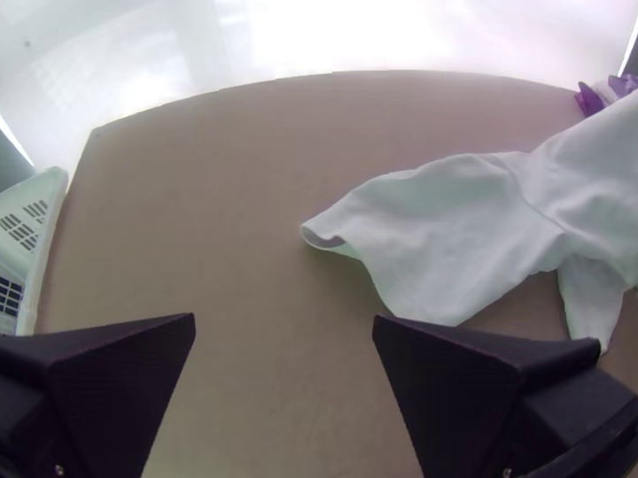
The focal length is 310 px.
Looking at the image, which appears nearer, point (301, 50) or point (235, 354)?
point (235, 354)

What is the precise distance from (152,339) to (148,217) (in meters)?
0.271

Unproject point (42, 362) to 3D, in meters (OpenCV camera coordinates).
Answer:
(-0.048, 0.022, 0.034)

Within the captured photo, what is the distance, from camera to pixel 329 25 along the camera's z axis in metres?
0.514

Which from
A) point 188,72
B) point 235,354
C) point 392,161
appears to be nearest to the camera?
point 235,354

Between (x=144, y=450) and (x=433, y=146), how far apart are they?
1.235 feet

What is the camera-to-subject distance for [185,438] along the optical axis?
193mm

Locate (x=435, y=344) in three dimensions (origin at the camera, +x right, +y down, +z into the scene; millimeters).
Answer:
(31, 27, 72)

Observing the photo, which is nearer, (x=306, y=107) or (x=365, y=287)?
(x=365, y=287)

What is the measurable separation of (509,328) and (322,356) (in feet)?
0.576

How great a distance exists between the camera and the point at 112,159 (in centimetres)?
34.5

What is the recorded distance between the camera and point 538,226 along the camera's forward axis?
0.265 metres

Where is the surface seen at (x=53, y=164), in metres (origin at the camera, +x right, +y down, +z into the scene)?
(-0.724, -0.217, 0.589)

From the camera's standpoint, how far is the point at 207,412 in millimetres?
206

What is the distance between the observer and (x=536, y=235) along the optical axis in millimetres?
259

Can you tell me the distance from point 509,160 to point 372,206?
0.197m

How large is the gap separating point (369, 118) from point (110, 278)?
354 millimetres

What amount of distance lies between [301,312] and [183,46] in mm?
563

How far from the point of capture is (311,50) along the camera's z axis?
21.82 inches

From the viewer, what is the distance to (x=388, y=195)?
0.288 meters

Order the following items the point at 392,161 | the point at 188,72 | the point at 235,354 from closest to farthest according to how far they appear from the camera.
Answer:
the point at 235,354
the point at 392,161
the point at 188,72

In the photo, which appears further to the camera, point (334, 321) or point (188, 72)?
point (188, 72)

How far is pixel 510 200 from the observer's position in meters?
0.279
